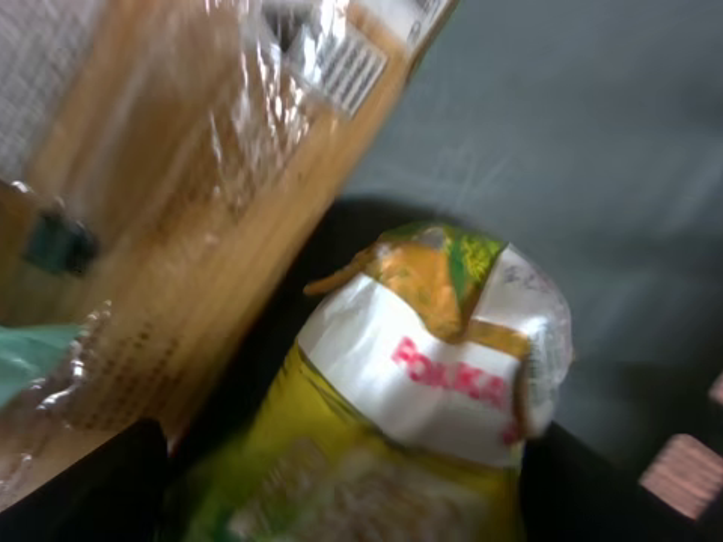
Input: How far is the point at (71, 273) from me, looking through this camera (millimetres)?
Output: 91mm
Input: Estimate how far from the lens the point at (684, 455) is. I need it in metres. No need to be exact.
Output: 0.12m
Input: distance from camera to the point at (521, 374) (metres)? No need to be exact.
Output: 0.08m
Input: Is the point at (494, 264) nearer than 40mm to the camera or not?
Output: no
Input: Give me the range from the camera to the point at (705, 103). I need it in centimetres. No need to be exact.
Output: 12cm
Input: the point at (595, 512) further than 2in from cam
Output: yes
